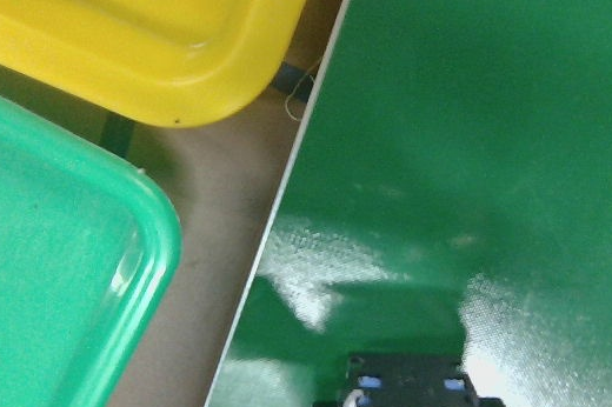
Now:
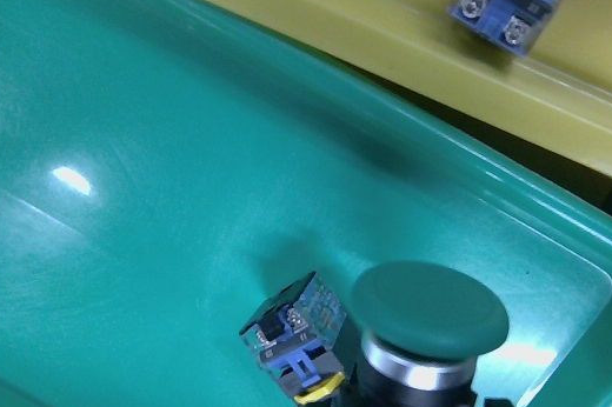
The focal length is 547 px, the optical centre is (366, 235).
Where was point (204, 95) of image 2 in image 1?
out of view
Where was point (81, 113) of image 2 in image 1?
out of view
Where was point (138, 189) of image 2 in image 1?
out of view
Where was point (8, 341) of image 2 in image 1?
out of view
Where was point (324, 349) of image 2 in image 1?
out of view
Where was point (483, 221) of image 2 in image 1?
out of view
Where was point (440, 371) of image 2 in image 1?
out of view
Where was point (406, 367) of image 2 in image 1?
out of view
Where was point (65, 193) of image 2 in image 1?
out of view
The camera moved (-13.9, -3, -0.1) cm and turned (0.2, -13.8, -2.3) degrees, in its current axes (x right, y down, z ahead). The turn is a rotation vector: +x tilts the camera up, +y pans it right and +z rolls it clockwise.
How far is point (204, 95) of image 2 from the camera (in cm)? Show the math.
Match in image 1: out of view, so can't triangulate
Depth ≈ 22.9 cm
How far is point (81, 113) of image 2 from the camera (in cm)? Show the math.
Match in image 1: out of view, so can't triangulate
Depth ≈ 24.0 cm
